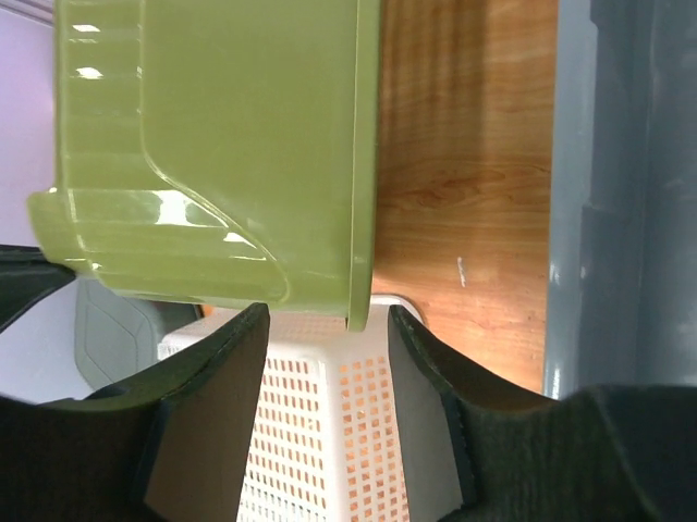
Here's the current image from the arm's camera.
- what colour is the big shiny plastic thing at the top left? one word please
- green
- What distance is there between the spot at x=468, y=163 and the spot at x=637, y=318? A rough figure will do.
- 18 centimeters
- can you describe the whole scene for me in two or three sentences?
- the view looks past two dark gripper fingers at several plastic containers on or over a wood-grain surface. there's a glossy green one at the upper left, a white basket full of small holes at the bottom, and a grey one along the right edge. a pale purplish surface shows at the far left, with a dark grey object near it.
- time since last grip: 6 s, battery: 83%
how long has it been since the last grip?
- 6 seconds
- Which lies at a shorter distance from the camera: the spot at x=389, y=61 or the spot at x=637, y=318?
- The spot at x=637, y=318
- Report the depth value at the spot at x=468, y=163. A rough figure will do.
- 37 centimeters
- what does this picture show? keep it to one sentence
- a gripper's dark fingers are pointing towards a shiny plastic container, with a white perforated basket below and a grey plastic bin on the right.
